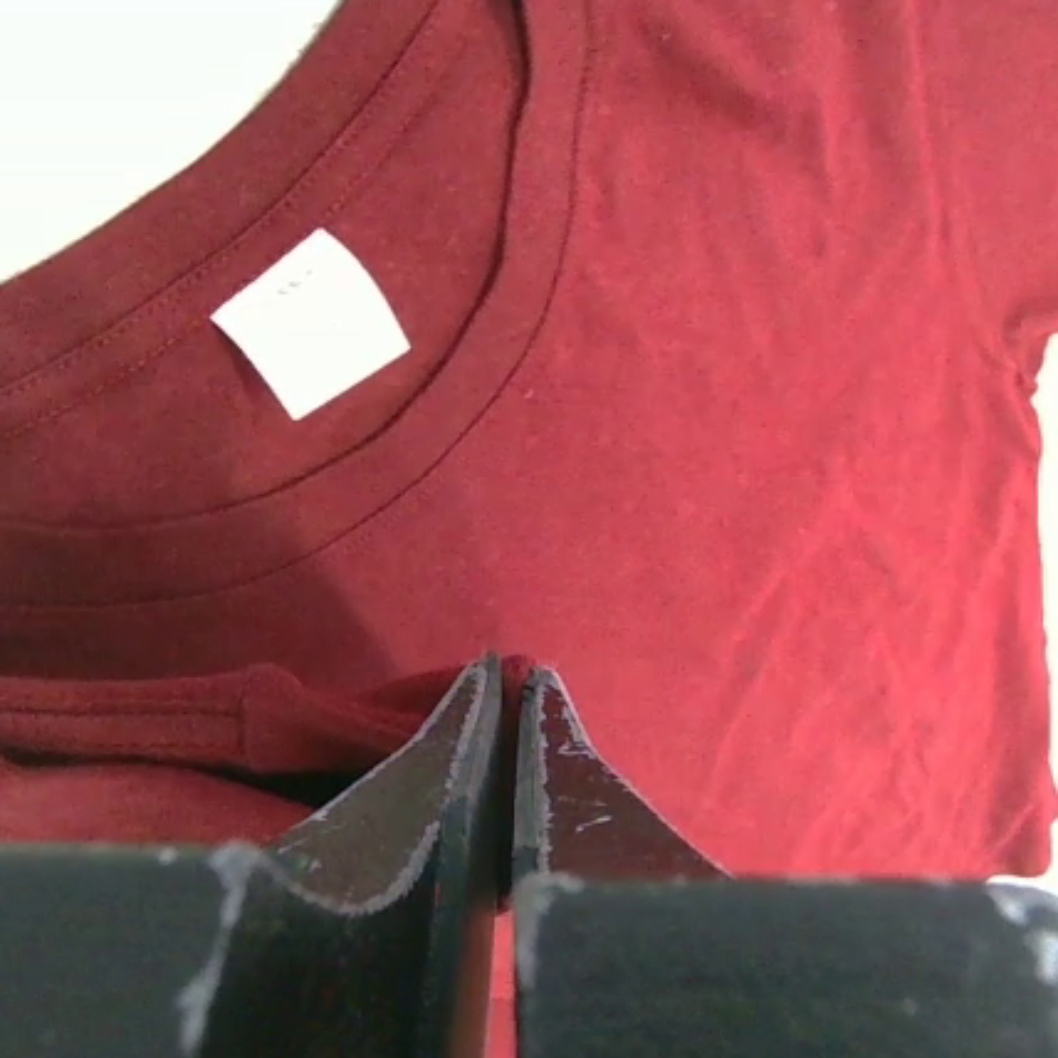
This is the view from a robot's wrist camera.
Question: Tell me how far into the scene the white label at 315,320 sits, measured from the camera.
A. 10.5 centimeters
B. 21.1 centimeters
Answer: B. 21.1 centimeters

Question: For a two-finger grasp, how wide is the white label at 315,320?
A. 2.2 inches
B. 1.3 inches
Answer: B. 1.3 inches

